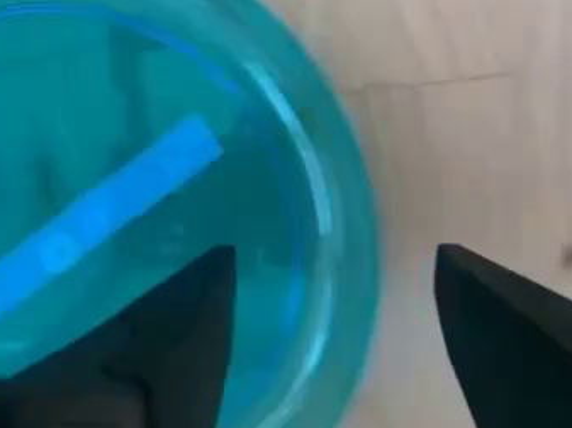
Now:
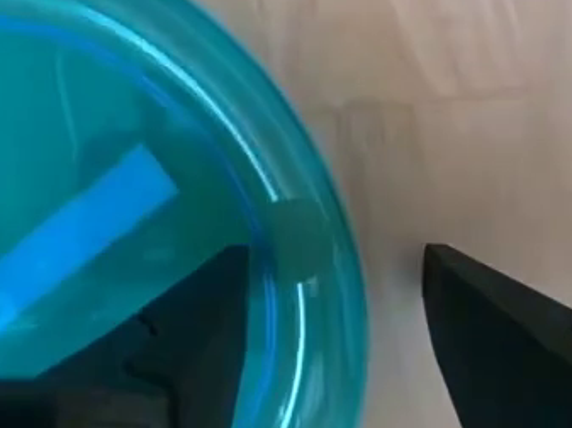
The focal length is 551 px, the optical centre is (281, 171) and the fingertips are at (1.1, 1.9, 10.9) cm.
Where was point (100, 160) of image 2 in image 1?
[158, 127]
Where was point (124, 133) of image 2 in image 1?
[185, 103]
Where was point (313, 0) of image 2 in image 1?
out of view
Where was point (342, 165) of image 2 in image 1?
[360, 136]
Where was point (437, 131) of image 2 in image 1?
[436, 110]
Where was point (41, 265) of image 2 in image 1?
[86, 227]
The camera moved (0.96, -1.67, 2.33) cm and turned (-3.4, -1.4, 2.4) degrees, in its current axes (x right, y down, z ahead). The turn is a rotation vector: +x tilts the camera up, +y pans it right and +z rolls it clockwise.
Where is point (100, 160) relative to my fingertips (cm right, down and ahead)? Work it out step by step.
In image 1: (158, 127)
Lens distortion: small
Without the rotation = (158, 127) rotated by (3.4, 1.4, -2.4) degrees = (169, 99)
Disparity in x = 169 - 100 = 69 px
Pixels from centre = 169 - 281 = -112 px
Depth = (focal length * move right - pixels from centre * move ahead) / disparity = (551 * 0.96 - (-112) * 2.33) / 69 = (528.96 - (-260.96)) / 69 = 789.92 / 69 = 11.4 cm
Right of the camera = (x - centre x) * depth / focal length = (100 - 281) * 11.4 / 551 = -3.7 cm
Down from the camera = (y - centre y) * depth / focal length = (160 - 171) * 11.4 / 551 = -0.2 cm
From the fingertips = (right, down, depth) - fingertips = (-3.7, -0.2, 11.4) - (1.1, 1.9, 10.9) = (-4.8, -2.1, 0.5) cm
Would the fingertips close on that exact spot? maybe
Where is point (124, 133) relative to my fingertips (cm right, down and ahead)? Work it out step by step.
In image 1: (185, 103)
Lens distortion: small
Without the rotation = (185, 103) rotated by (3.4, 1.4, -2.4) degrees = (195, 74)
Disparity in x = 195 - 124 = 71 px
Pixels from centre = 195 - 281 = -86 px
Depth = (focal length * move right - pixels from centre * move ahead) / disparity = (551 * 0.96 - (-86) * 2.33) / 71 = (528.96 - (-200.38)) / 71 = 729.34 / 71 = 10.3 cm
Right of the camera = (x - centre x) * depth / focal length = (124 - 281) * 10.3 / 551 = -2.9 cm
Down from the camera = (y - centre y) * depth / focal length = (133 - 171) * 10.3 / 551 = -0.7 cm
From the fingertips = (right, down, depth) - fingertips = (-2.9, -0.7, 10.3) - (1.1, 1.9, 10.9) = (-4.0, -2.6, -0.6) cm
Would the fingertips close on that exact spot? no
